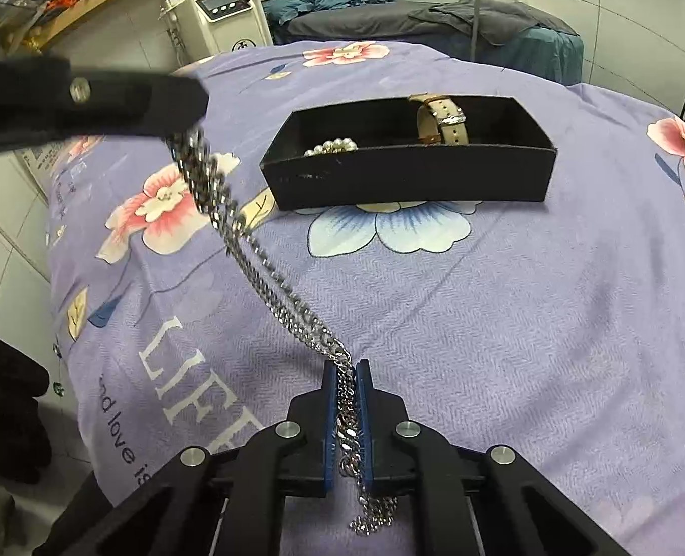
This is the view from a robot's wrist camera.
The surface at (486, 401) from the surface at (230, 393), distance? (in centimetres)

11.6 centimeters

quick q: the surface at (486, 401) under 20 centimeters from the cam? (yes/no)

yes

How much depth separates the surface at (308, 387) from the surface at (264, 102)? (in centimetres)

23.9 centimeters

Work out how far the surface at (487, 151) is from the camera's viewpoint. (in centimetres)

15.9 centimeters

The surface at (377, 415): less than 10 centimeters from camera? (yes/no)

yes

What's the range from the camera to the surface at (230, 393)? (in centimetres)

13.5 centimeters

